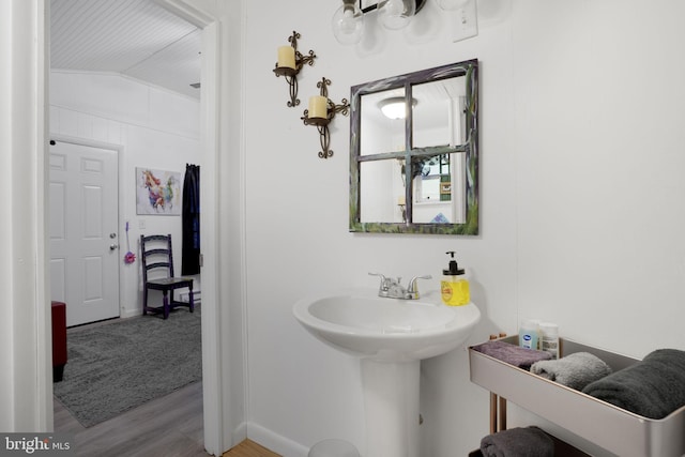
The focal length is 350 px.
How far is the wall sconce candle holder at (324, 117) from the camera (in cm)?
154.4
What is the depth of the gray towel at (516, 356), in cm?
92.8
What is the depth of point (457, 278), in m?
1.136
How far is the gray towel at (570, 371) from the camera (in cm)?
79.4
